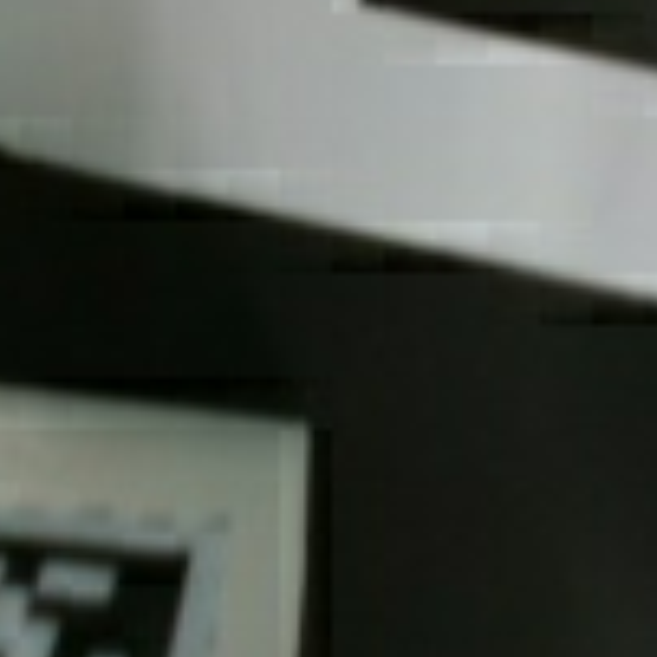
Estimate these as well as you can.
Comparing the spot at [621, 491] with the spot at [159, 627], the nearer to the camera is the spot at [159, 627].
The estimated depth of the spot at [608, 35] from the camera is 8.5 centimeters.
Relative to the camera, the spot at [445, 191] sits at a depth of 8.8 centimeters.
The segment joining the spot at [159, 627] and the spot at [87, 107] has a length of 2.9 centimeters.
The vector from the spot at [74, 29] to the spot at [608, 35] has a length of 4.4 centimeters.
Measured from the camera, the spot at [74, 29] is 8.7 centimeters away.
